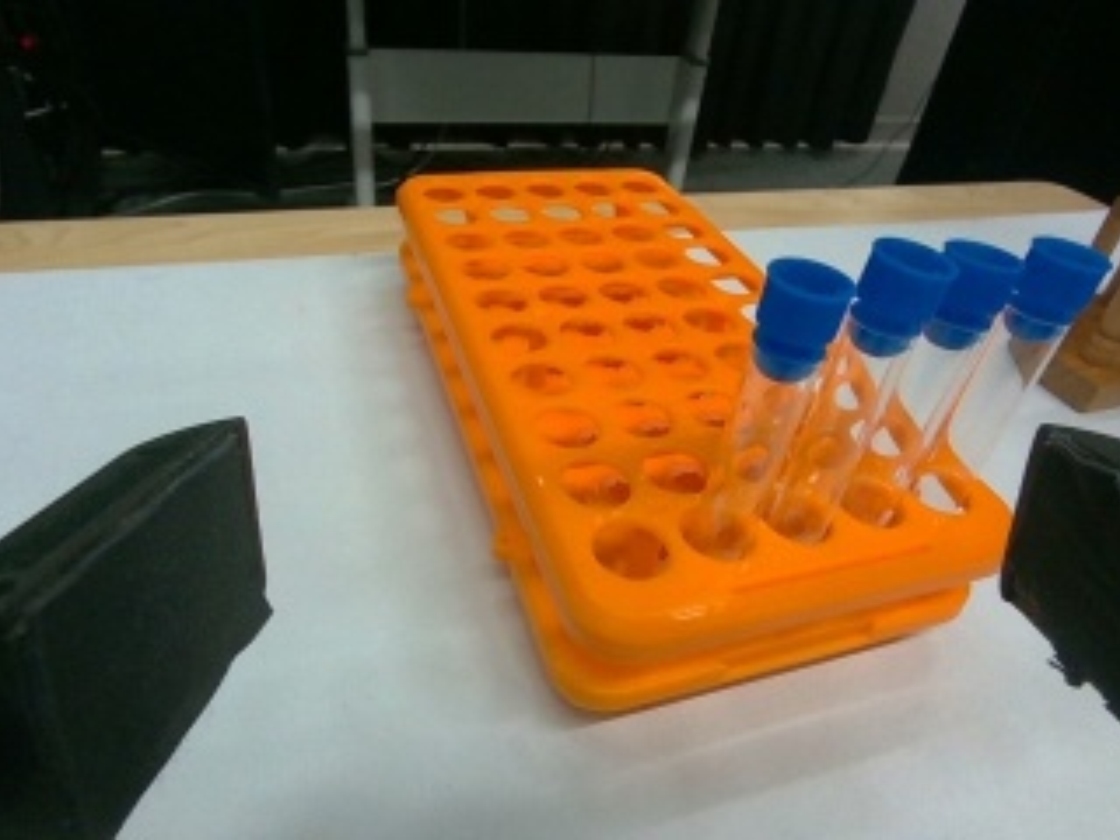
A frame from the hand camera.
If this photo were rotated 90 degrees clockwise, would the end test tube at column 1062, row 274 end up nearer the top or bottom? Answer in JSON.
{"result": "bottom"}
Turning the photo upside down by flipping it top to bottom, on which side would the end test tube appear, left or right? Answer in JSON.
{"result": "right"}
